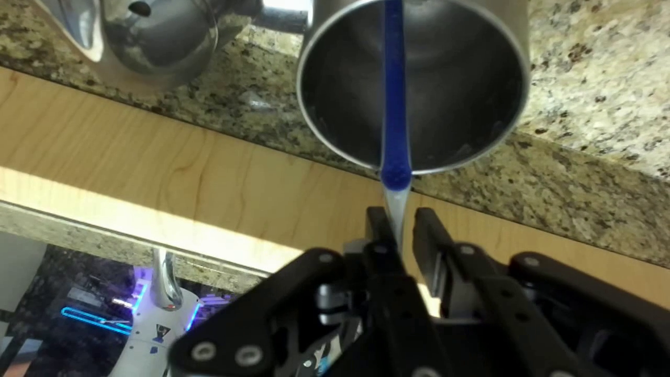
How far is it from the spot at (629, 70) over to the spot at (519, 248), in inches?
4.8 inches
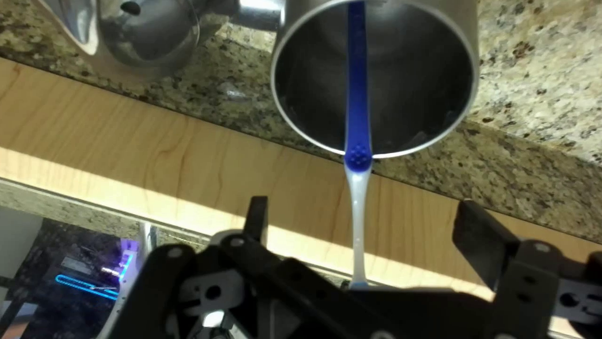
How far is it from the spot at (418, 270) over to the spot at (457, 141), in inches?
4.4 inches
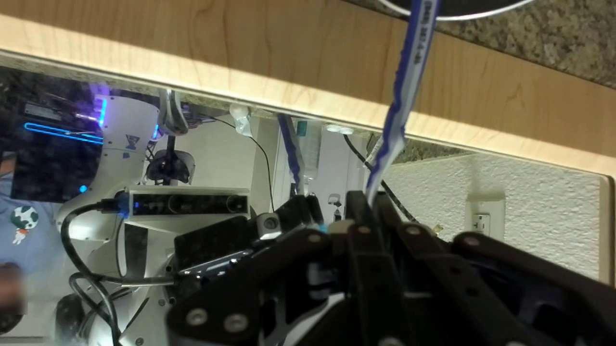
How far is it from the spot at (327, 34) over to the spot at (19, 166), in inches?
49.5 inches
